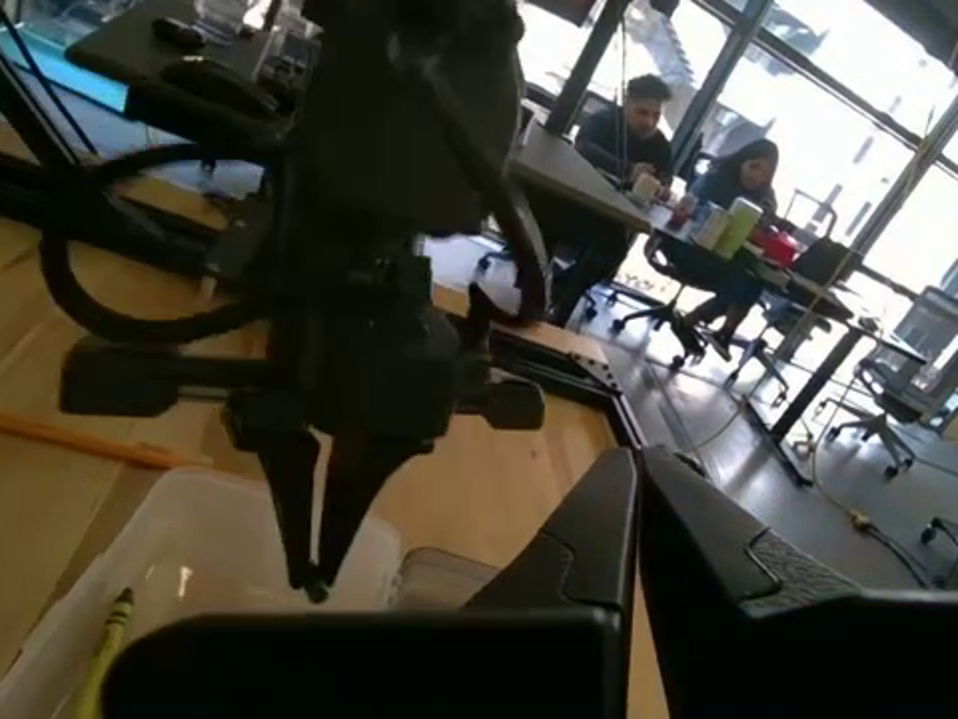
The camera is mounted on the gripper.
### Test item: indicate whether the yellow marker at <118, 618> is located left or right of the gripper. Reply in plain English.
left

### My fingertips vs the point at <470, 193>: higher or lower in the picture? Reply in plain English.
In the picture, the fingertips appear lower than the point at <470, 193>.

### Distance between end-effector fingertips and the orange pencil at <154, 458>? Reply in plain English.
roughly 38.3 centimetres

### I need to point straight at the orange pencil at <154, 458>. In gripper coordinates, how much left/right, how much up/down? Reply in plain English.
Move the gripper 26.2 centimetres left and 13.5 centimetres down.

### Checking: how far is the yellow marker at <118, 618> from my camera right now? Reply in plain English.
That's 29.7 centimetres.

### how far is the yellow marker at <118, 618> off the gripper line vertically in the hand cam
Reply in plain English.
Nudge it 16.0 centimetres down.

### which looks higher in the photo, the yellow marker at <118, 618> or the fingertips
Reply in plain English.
In the photo, the fingertips appear higher than the yellow marker at <118, 618>.

